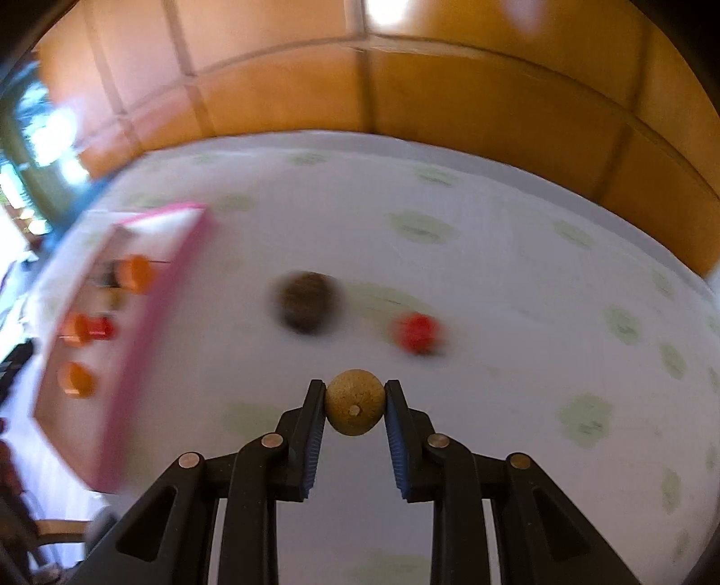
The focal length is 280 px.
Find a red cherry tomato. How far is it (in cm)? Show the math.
Location: (418, 332)
Endpoints: (413, 353), (421, 313)
Size in the image = √((421 - 413)² + (353 - 313)²) = 41 px
Real size ≈ 2.8 cm
Distance = focal length · real size / size in the image = 280 · 2.8 / 41 = 19.1 cm
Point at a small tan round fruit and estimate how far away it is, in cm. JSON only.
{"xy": [356, 394], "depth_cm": 10.4}
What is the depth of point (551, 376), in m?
0.168
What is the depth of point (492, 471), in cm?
6.5
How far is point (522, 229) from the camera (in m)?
0.243
